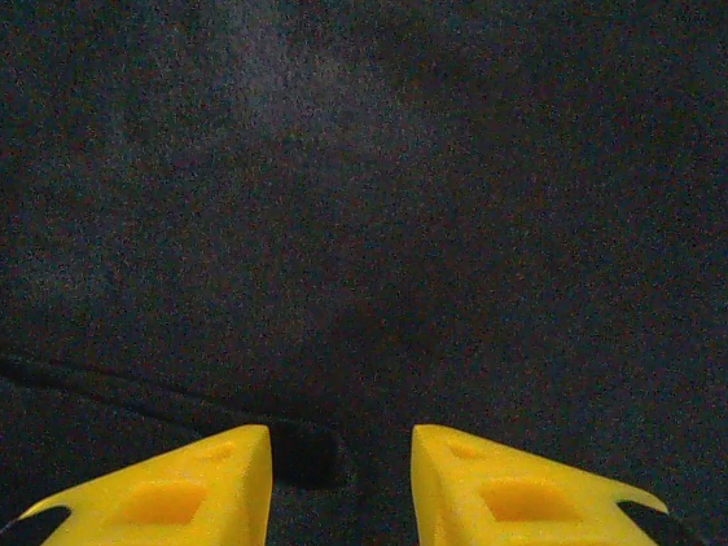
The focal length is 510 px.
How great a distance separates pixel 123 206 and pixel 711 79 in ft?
0.40

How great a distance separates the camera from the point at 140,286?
0.11m

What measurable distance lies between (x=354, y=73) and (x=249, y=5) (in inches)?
0.97

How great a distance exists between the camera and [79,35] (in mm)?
99

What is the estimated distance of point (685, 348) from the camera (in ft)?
0.38

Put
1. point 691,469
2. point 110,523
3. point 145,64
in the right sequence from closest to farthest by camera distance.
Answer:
point 110,523
point 145,64
point 691,469

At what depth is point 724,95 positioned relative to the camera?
104mm

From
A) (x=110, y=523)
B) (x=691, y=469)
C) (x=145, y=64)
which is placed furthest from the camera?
(x=691, y=469)

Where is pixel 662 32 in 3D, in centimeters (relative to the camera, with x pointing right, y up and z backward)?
(5.8, 4.7, -10.1)

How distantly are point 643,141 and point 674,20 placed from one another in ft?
0.08

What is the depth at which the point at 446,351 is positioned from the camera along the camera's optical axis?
0.11m

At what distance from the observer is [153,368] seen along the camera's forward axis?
0.11 metres

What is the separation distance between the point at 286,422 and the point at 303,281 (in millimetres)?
34

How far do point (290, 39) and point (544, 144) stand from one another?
0.182 feet

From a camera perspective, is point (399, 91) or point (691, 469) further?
point (691, 469)

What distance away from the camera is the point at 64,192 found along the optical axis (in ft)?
0.35

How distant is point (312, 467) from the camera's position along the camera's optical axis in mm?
120

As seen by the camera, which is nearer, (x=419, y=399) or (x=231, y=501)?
(x=231, y=501)

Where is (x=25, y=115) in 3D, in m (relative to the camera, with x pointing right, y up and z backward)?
(-0.072, 0.034, -0.103)

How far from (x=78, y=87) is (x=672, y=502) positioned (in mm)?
164

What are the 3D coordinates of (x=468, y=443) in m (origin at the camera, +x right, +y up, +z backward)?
(0.017, -0.027, -0.083)

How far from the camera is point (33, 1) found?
9.8cm
